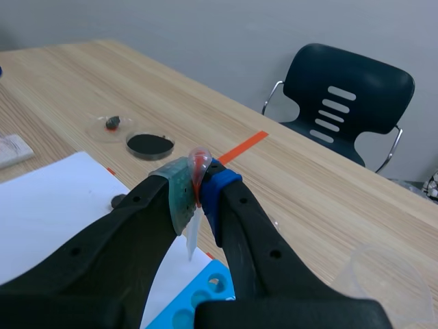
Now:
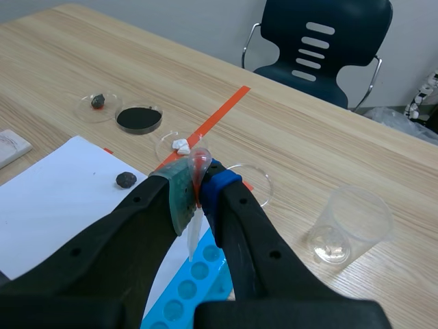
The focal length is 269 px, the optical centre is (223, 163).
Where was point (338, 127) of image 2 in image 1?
[358, 185]
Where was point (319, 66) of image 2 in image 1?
[337, 129]
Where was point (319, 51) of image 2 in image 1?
[339, 114]
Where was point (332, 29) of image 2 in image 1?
[354, 96]
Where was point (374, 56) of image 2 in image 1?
[395, 126]
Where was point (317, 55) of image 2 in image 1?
[337, 118]
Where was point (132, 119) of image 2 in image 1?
[143, 145]
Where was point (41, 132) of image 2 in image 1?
[48, 143]
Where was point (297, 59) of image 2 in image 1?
[316, 120]
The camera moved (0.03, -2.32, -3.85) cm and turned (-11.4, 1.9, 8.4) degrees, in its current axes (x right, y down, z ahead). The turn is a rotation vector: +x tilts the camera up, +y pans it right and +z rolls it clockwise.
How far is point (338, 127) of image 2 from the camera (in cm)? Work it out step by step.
In image 1: (358, 185)
Lens distortion: small
With the camera's turn undone = (358, 185) rotated by (11.4, -1.9, -8.4) degrees = (346, 112)
Parallax in y = 112 - 127 = -15 px
Pixels from centre = 112 - 163 = -51 px
Depth = (focal length * move down - pixels from centre * move ahead) / parallax = (269 * (-2.32) - (-51) * (-3.85)) / (-15) = (-624.08 - 196.35) / (-15) = -820.43 / (-15) = 54.7 cm
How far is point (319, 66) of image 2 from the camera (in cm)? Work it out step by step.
In image 1: (337, 129)
Lens distortion: small
With the camera's turn undone = (337, 129) rotated by (11.4, -1.9, -8.4) degrees = (322, 57)
Parallax in y = 57 - 66 = -9 px, too small to triangulate
Depth by eye ≈ 114.6 cm
